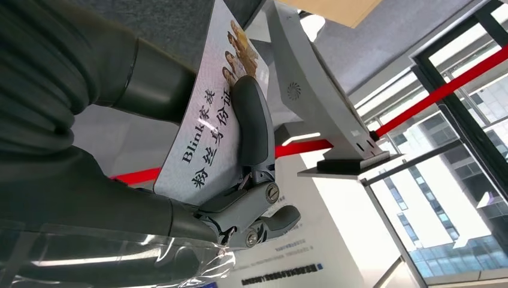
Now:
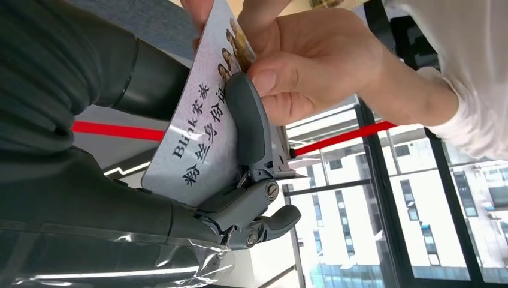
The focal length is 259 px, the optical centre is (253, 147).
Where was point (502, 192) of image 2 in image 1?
out of view
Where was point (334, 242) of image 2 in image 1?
[426, 221]
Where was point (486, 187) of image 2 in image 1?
out of view
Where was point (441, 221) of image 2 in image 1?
out of view
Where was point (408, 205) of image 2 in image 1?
out of view
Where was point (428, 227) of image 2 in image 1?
out of view
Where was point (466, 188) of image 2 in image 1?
out of view
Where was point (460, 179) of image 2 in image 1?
out of view
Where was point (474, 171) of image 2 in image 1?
out of view
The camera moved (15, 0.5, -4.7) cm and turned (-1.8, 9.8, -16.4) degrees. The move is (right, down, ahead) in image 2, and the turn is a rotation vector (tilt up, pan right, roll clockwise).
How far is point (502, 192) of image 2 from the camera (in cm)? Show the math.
In image 1: out of view, so can't triangulate
Estimated depth: about 288.4 cm
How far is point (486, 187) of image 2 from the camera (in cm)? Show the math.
In image 1: out of view, so can't triangulate
Estimated depth: about 295.1 cm
